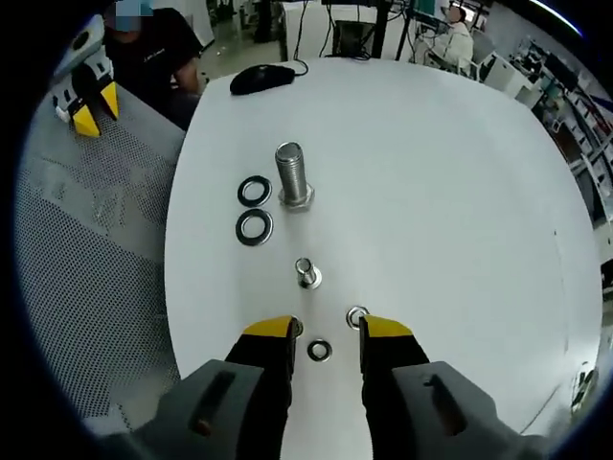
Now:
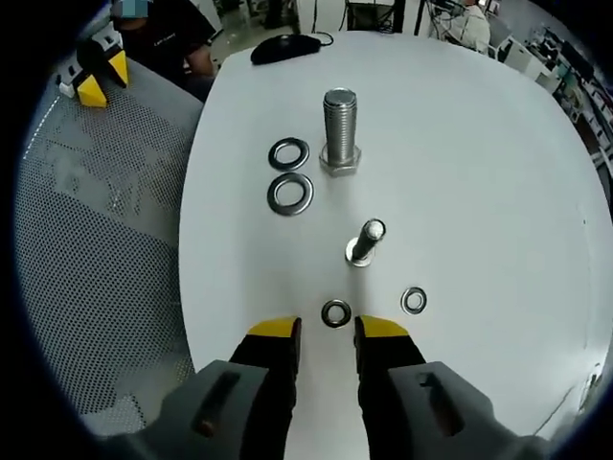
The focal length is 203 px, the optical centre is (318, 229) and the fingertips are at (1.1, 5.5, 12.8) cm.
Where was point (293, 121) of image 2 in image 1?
[261, 158]
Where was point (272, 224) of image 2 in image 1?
[240, 253]
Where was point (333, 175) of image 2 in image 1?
[290, 212]
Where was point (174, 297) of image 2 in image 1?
[160, 310]
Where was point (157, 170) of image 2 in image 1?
[143, 187]
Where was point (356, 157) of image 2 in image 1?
[310, 195]
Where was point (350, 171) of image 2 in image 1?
[303, 208]
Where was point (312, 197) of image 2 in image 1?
[272, 231]
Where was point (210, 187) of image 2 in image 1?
[190, 215]
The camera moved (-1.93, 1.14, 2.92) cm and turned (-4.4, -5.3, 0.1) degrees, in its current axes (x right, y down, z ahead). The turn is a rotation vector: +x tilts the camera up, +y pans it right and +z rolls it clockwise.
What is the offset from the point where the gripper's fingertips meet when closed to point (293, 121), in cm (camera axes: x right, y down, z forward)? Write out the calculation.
Match in image 1: (261, 158)
Lens distortion: too large to triangulate
Depth by eye ≈ 17.7 cm
Right of the camera ≈ -2.4 cm
Down from the camera ≈ -10.6 cm
From the fingertips = (right, down, depth) − fingertips = (-2.4, -10.6, 17.7) − (1.1, 5.5, 12.8) = (-3.5, -16.1, 4.9) cm
Between the fingers? no
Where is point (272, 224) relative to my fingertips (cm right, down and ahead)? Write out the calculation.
Match in image 1: (240, 253)
Lens distortion: too large to triangulate
Depth by eye ≈ 14.8 cm
Right of the camera = (x − centre x) × depth / focal length = (272 − 318) × 14.8 / 203 = -3.4 cm
Down from the camera = (y − centre y) × depth / focal length = (224 − 229) × 14.8 / 203 = -0.4 cm
From the fingertips = (right, down, depth) − fingertips = (-3.4, -0.4, 14.8) − (1.1, 5.5, 12.8) = (-4.5, -5.9, 2.0) cm
Between the fingers? no
